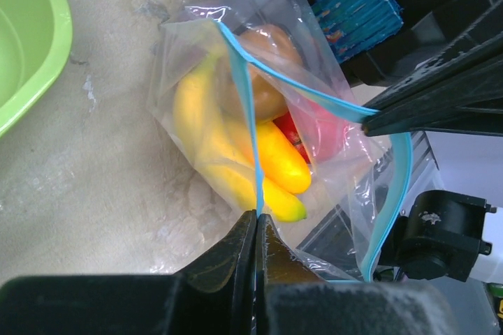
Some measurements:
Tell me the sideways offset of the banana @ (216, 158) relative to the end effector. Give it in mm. Left 33 mm
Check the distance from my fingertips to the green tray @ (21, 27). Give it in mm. About 192 mm
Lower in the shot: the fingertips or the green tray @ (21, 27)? The fingertips
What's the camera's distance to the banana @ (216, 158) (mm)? About 215 mm
